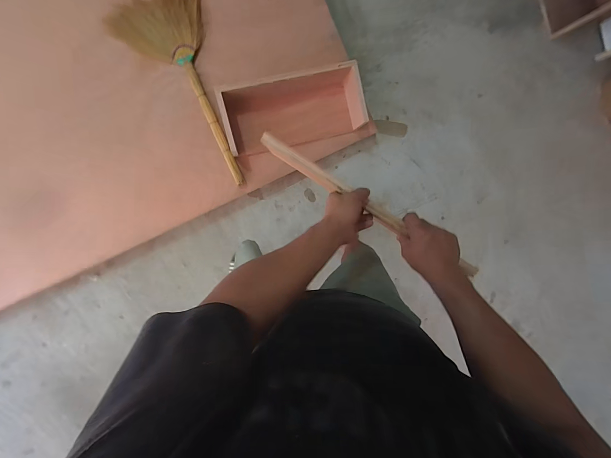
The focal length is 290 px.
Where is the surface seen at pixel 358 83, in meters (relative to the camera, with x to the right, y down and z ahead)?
(0.194, -0.534, 1.051)

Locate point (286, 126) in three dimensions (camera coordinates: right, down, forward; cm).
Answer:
(-7.6, -41.6, 115.4)

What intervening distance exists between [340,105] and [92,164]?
1000 mm

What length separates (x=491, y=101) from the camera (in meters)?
1.37

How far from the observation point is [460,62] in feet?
4.10

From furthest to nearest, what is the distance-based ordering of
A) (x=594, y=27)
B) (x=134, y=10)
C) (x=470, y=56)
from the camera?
(x=594, y=27) > (x=470, y=56) > (x=134, y=10)

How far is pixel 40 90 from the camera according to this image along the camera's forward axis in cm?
109.2

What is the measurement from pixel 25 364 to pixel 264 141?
1509mm

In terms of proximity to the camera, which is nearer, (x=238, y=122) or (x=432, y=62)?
(x=238, y=122)

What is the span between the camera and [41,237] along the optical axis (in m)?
1.13

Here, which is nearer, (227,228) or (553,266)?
(227,228)

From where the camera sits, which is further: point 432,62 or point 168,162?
point 432,62

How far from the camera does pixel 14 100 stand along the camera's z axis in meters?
1.08

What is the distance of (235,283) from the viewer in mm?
354

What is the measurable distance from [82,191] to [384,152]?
1284 millimetres

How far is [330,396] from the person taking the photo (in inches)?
8.16

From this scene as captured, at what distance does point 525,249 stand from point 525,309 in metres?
0.38

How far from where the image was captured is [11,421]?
1.29m

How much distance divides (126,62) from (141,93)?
0.13 metres

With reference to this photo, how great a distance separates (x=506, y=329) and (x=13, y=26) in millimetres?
1770

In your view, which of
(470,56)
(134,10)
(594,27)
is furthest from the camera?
(594,27)

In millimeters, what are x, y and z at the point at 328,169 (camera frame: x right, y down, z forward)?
(106, -277, 1321)

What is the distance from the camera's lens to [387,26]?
131.5 centimetres
